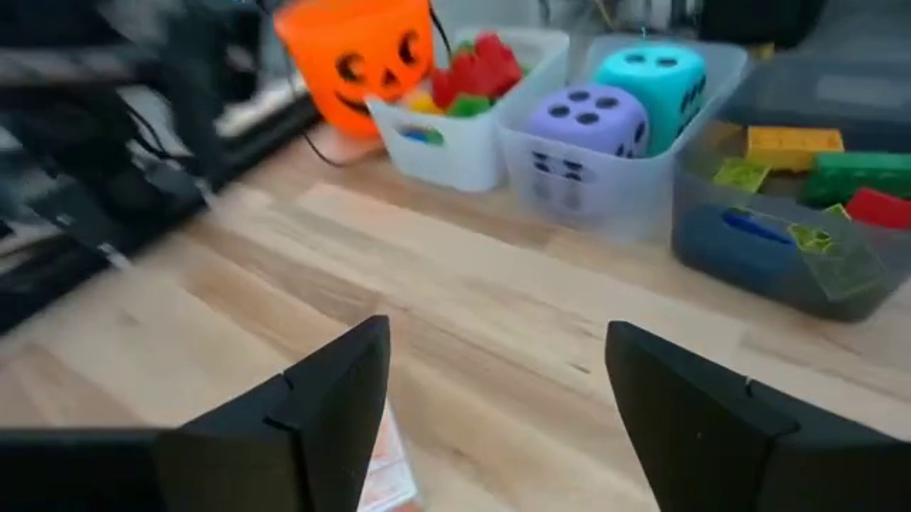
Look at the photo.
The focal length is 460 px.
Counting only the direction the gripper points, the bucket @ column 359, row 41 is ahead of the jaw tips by 16.3 inches.
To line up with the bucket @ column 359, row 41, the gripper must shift left.
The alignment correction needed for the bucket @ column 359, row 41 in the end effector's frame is 4.3 inches left and 3.8 inches up.
